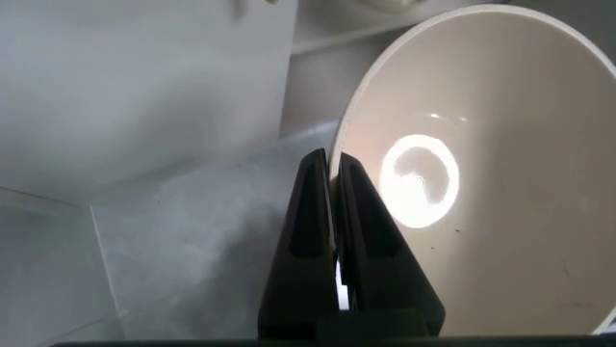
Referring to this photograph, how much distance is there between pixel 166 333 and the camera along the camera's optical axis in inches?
26.19

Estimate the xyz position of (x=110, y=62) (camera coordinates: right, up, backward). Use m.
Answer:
(-0.177, 0.103, -0.278)

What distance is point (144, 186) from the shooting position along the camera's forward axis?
67.0cm

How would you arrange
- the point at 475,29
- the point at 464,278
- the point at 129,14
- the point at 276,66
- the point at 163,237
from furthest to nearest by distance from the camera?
the point at 163,237, the point at 276,66, the point at 129,14, the point at 464,278, the point at 475,29

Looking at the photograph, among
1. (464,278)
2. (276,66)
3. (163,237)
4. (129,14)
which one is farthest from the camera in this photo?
(163,237)

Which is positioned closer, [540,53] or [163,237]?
[540,53]

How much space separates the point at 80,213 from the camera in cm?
63.3

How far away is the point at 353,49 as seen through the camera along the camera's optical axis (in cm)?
75.9

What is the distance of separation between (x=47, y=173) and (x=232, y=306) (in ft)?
1.452

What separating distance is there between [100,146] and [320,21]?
34.1 centimetres

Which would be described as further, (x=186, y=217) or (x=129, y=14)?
(x=186, y=217)

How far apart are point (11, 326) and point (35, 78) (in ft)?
1.138

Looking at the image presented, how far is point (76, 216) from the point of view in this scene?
2.022 feet

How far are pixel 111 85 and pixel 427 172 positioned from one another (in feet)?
0.998

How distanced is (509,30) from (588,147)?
2.86 inches

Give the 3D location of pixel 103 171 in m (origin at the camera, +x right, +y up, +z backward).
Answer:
(-0.323, 0.011, -0.491)

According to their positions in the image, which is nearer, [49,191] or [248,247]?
[49,191]

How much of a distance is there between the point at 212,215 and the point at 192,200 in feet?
0.188

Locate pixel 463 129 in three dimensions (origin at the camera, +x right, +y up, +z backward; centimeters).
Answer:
(9.1, 2.8, -18.4)

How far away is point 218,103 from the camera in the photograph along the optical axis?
16.82 inches

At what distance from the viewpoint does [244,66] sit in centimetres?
36.3

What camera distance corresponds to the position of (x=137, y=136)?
1.399 feet

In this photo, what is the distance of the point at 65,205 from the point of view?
1.822ft
